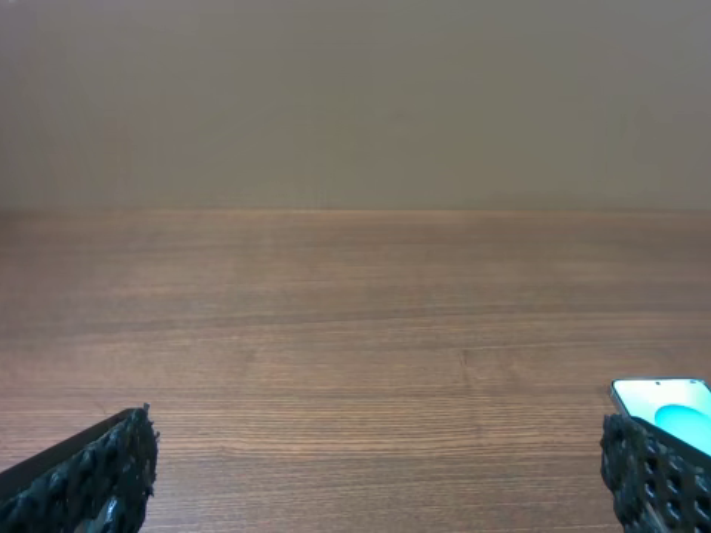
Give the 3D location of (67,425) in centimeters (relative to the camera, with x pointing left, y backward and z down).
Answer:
(18.9, -32.7, 10.5)

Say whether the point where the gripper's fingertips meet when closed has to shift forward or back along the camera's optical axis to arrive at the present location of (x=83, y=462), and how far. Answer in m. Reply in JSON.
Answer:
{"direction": "back", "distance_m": 0.018}

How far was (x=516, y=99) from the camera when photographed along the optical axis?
55.3 cm

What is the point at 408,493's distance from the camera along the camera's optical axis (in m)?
0.27

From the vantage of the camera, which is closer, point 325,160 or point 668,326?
point 668,326

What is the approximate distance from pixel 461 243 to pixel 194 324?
296mm

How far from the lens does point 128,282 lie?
1.587 ft

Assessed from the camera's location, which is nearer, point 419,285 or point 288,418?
point 288,418

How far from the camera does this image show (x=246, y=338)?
1.318 ft

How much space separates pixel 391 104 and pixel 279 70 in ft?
0.44

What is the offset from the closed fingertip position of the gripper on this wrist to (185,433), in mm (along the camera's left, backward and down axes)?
(115, -223, 74)

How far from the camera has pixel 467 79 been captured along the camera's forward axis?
544 millimetres

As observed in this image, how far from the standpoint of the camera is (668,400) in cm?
31.5

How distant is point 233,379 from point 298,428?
7.1cm

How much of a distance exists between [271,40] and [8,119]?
0.33 meters

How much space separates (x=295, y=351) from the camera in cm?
38.7

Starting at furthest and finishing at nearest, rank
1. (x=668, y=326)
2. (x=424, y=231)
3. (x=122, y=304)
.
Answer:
(x=424, y=231)
(x=122, y=304)
(x=668, y=326)

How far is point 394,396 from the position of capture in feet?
1.12

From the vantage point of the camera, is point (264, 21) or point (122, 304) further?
point (264, 21)

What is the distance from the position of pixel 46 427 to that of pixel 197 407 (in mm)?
95

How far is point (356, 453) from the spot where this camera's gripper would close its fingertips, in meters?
0.22

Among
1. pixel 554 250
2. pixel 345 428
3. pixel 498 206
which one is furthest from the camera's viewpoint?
pixel 498 206

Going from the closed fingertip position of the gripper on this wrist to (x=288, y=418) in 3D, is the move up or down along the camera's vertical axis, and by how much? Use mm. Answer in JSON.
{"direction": "down", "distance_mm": 68}

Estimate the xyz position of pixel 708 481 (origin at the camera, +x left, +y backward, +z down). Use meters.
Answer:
(-0.051, -0.065, 0.031)

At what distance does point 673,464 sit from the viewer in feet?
0.24

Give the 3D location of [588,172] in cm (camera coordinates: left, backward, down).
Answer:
(-29.9, -59.5, -12.1)

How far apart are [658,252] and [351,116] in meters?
0.39
